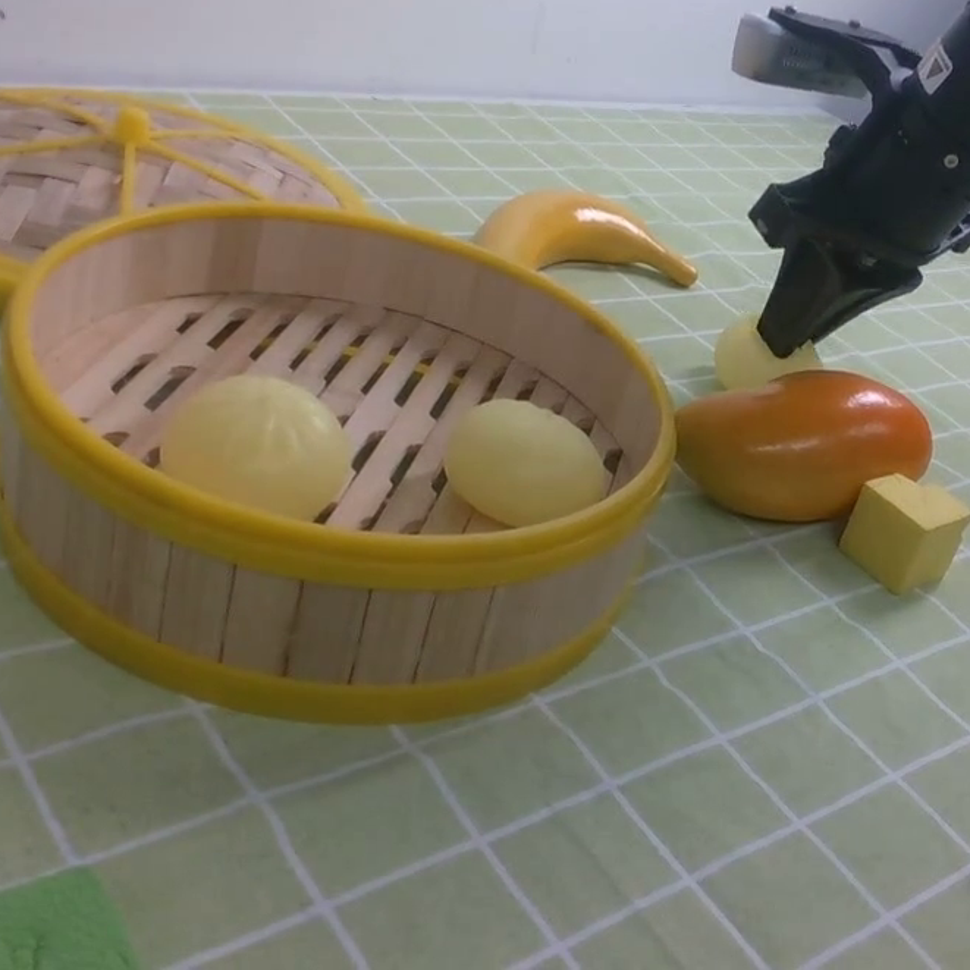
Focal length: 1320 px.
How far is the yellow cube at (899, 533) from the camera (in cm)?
55.4
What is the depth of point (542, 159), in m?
0.871
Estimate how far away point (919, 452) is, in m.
0.575
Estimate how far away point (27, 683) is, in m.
0.371
